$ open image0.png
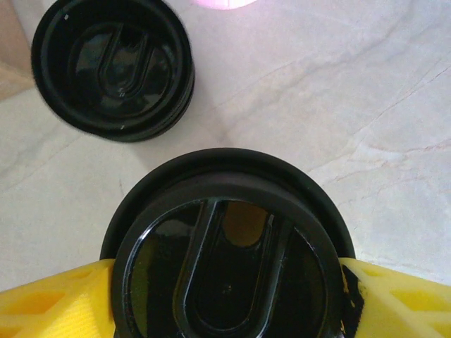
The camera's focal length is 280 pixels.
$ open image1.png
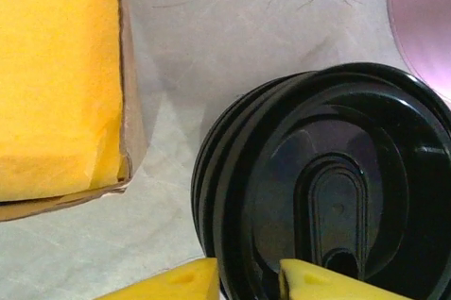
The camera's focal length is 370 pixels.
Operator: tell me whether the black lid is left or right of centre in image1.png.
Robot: Right
